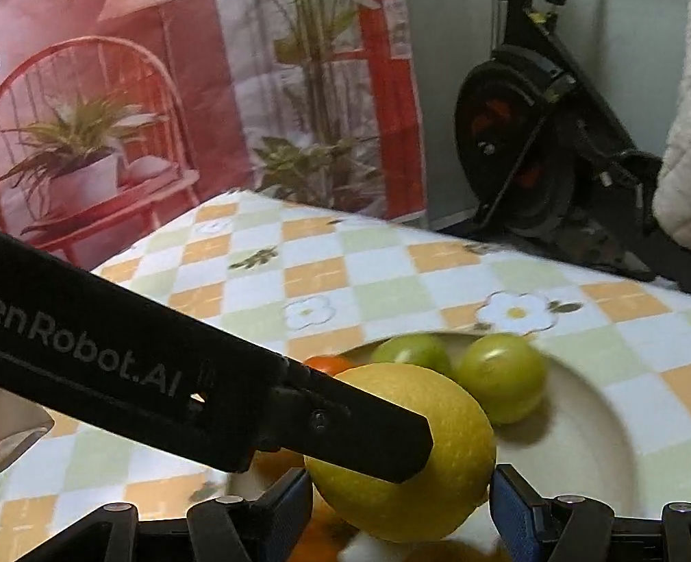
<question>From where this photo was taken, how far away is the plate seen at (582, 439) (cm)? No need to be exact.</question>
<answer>22</answer>
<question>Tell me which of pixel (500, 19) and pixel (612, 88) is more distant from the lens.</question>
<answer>pixel (500, 19)</answer>
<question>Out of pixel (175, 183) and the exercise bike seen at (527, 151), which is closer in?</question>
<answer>pixel (175, 183)</answer>
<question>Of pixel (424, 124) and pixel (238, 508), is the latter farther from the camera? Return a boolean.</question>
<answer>false</answer>
